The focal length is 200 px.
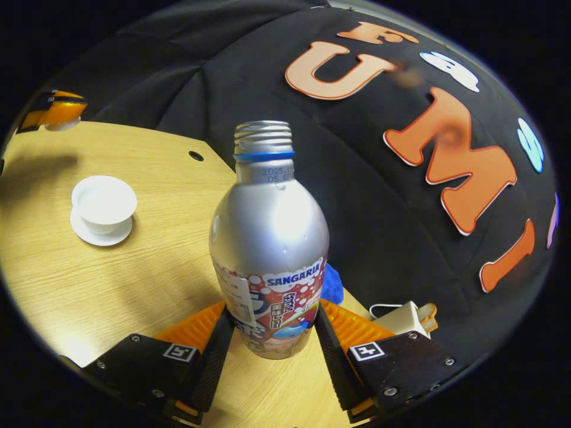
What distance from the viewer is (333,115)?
1.467 ft

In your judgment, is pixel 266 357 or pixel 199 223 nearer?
pixel 266 357

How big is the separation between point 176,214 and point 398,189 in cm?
50.0

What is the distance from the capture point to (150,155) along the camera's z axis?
412 mm

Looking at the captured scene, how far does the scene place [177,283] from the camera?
21.1 cm

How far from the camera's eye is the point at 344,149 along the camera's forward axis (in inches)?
17.83

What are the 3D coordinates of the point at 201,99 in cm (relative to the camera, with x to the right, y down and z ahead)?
(-37.1, -60.9, 66.9)

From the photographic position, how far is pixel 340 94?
42.3 centimetres

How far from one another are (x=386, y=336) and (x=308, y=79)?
26.47 inches

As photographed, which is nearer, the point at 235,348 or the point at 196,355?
the point at 196,355

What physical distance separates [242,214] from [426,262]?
0.522 metres

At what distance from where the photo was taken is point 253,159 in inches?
2.99

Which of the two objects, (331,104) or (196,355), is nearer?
(196,355)

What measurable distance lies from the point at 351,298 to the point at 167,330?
0.545m

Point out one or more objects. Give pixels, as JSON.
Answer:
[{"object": "water bottle", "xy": [270, 238]}]

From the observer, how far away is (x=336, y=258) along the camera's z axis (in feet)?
1.734

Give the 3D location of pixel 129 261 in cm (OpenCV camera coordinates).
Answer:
(-20.4, 7.0, 18.2)

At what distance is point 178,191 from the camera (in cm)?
38.4
